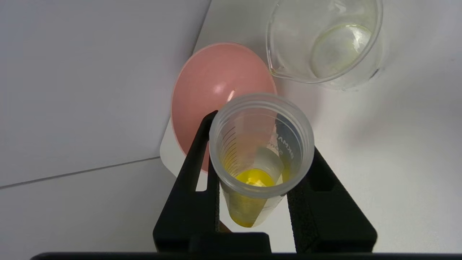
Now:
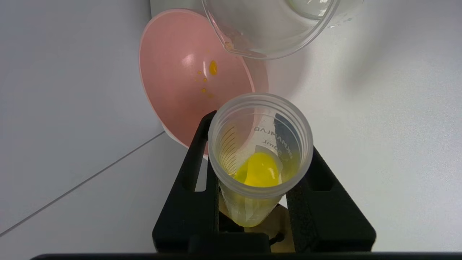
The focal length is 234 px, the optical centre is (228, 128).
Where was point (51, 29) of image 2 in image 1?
[120, 29]
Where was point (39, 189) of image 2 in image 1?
[28, 163]
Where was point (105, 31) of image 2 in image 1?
[155, 49]
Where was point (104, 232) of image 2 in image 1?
[55, 245]
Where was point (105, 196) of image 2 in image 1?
[78, 201]
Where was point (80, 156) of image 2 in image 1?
[81, 146]
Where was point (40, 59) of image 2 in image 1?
[100, 47]
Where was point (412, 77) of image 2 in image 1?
[401, 144]
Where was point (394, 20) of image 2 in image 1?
[390, 97]
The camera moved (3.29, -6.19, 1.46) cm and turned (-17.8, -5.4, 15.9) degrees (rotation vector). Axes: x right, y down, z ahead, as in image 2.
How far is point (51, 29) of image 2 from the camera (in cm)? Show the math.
Match in image 1: (120, 29)
Lens distortion: small
With the camera's turn undone = (120, 29) rotated by (17.8, 5.4, -15.9) degrees = (93, -26)
Shift in y = -26 - 29 = -55 px
Pixels from centre = -26 - 128 = -154 px
Depth = (focal length * move down - pixels from centre * move ahead) / shift = (234 * (-6.19) - (-154) * 1.46) / (-55) = (-1448.46 - (-224.84)) / (-55) = -1223.62 / (-55) = 22.2 cm
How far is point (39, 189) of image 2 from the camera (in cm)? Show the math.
Match in image 1: (28, 163)
Lens distortion: small
With the camera's turn undone = (28, 163) rotated by (17.8, 5.4, -15.9) degrees = (74, 137)
Shift in y = 137 - 189 = -52 px
Pixels from centre = 137 - 128 = 9 px
Depth = (focal length * move down - pixels from centre * move ahead) / shift = (234 * (-6.19) - 9 * 1.46) / (-52) = (-1448.46 - 13.14) / (-52) = -1461.6 / (-52) = 28.1 cm
